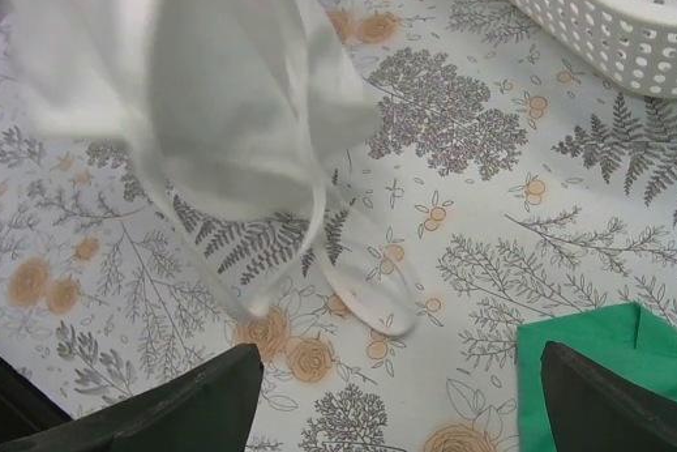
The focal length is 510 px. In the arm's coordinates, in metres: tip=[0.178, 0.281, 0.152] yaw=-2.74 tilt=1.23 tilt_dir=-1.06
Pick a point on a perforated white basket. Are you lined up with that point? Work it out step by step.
Perforated white basket: pixel (667, 33)
Going straight down, the gripper lands at: (477, 411)
Offset right in the image ≈ 0.105 m
Offset up in the image ≈ 0.152 m
Image right, in the arm's axes = (cos(yaw), sin(yaw)) = (cos(-2.74), sin(-2.74)) = (-0.920, -0.391)
Image up, in the arm's axes = (-sin(yaw), cos(yaw)) = (0.391, -0.920)
Move = offset right × image right + offset up × image up = 0.105 × (-0.920, -0.391) + 0.152 × (0.391, -0.920) = (-0.037, -0.181) m
Goal = tip + move = (0.178, 0.281) + (-0.037, -0.181) = (0.141, 0.100) m
Length of the move = √((-0.037)² + (-0.181)²) = 0.185 m
Lined up (within 0.02 m)? 0.185 ≥ 0.02, so no
